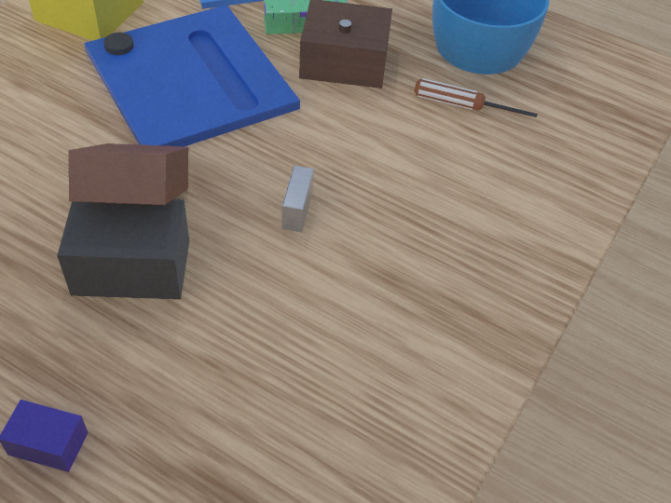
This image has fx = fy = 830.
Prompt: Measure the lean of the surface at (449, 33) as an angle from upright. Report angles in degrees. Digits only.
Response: 6

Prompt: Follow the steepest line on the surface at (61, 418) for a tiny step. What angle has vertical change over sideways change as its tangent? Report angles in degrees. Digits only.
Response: 0

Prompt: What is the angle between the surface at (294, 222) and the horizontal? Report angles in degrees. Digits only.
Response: 90

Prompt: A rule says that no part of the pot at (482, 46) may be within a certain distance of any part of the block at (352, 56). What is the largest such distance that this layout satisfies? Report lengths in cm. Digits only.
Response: 4

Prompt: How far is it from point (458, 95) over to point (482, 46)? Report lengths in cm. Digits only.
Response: 6

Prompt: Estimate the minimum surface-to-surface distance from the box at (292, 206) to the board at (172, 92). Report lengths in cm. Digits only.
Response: 10

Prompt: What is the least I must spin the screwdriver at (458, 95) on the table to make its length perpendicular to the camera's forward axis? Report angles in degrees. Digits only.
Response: 17

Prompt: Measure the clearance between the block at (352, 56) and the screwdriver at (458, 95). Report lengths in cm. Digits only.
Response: 3

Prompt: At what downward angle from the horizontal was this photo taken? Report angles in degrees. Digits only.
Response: 51

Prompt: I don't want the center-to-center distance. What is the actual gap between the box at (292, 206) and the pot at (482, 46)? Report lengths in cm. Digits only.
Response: 24

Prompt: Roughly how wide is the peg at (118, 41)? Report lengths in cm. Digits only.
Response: 3

